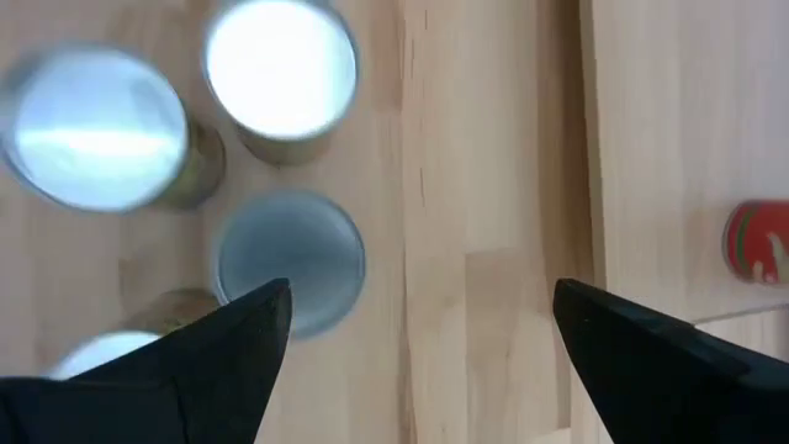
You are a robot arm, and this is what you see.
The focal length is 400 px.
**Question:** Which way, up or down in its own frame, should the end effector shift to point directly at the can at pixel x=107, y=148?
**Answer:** up

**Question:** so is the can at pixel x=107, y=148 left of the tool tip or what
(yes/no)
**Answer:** yes

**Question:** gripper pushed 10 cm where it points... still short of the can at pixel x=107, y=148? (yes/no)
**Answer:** no

